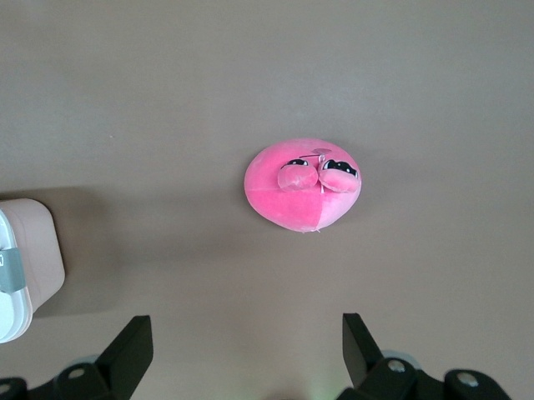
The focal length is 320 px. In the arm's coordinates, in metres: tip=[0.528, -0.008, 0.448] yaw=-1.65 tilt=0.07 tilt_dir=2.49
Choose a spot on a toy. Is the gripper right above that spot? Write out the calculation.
Toy: at (303, 182)
Spot straight below the gripper: (268, 202)
Offset right in the image: about 0.047 m
Offset up in the image: about 0.039 m
Image right, in the arm's axes = (cos(yaw), sin(yaw)) = (cos(-1.65), sin(-1.65)) = (-0.079, -0.997)
Image up, in the arm's axes = (-sin(yaw), cos(yaw)) = (0.997, -0.079)
Move = offset right * image right + offset up * image up = 0.047 * (-0.079, -0.997) + 0.039 * (0.997, -0.079) = (0.035, -0.050) m
Target = tip + move = (0.528, -0.008) + (0.035, -0.050) = (0.563, -0.058) m
Distance to move = sqrt(0.035^2 + (-0.050)^2) = 0.061 m
Lined up (within 0.02 m)? 0.061 >= 0.02, so no
